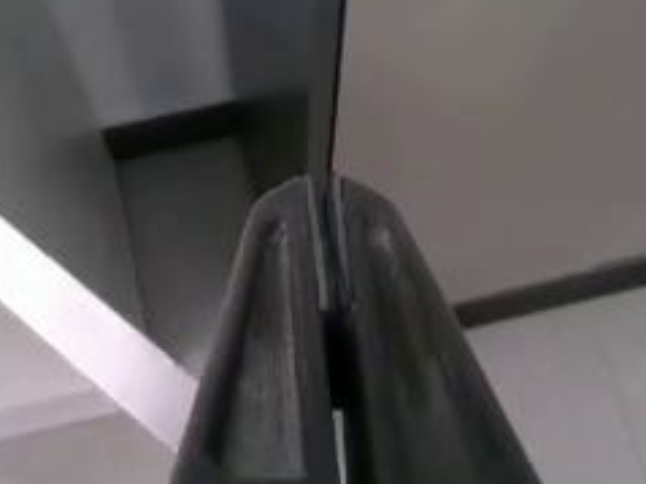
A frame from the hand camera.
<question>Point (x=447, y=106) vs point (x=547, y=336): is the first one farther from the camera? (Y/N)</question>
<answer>N.</answer>
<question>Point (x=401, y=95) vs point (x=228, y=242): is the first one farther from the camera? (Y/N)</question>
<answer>N.</answer>
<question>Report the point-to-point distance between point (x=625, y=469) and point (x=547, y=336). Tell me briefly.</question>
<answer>It's about 16.4 centimetres.</answer>
